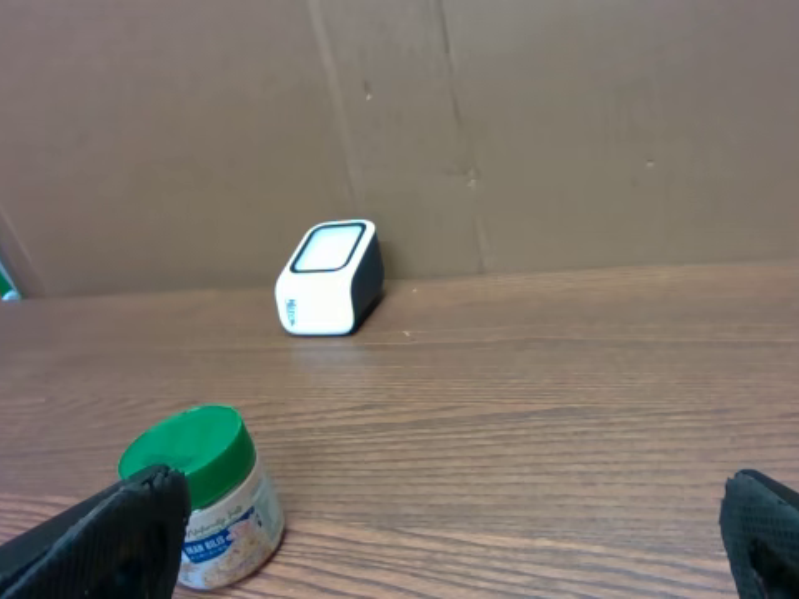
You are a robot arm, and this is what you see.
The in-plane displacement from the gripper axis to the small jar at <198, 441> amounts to 15 cm to the left and 12 cm down.
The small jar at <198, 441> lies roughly 25 cm from the fingertips.
